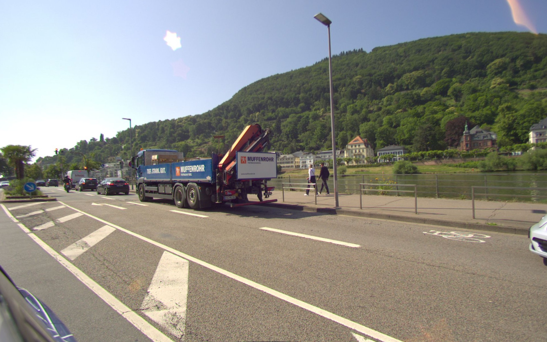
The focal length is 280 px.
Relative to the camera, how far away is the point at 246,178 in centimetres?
1026

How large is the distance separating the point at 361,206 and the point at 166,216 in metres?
7.23

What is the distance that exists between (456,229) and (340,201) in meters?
6.37

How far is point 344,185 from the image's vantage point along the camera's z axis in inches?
632

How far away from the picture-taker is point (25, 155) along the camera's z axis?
23.0 meters

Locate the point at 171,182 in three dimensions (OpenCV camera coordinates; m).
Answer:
(-4.67, 0.59, 13.54)

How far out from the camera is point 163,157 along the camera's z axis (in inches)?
599

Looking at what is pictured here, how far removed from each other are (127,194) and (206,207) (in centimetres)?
1595

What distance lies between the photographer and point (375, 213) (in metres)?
9.60

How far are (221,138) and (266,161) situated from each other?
195 cm

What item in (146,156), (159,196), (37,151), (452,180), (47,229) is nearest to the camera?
(47,229)

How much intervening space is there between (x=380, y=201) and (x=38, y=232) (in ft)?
40.2

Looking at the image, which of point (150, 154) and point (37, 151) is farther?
point (37, 151)

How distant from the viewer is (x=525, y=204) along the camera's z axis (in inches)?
395

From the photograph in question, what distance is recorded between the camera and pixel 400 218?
8.69 m

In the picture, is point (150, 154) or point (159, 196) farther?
point (150, 154)

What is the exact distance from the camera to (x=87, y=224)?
9016mm

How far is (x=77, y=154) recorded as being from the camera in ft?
151

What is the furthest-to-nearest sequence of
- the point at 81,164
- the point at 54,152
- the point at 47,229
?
the point at 81,164 > the point at 54,152 > the point at 47,229

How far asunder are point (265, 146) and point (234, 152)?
1384 mm

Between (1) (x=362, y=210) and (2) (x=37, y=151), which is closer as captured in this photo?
(1) (x=362, y=210)

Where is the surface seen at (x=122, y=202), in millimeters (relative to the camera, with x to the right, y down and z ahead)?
(-9010, 1931, 17475)

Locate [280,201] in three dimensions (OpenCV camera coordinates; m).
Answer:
(0.54, 1.52, 13.98)
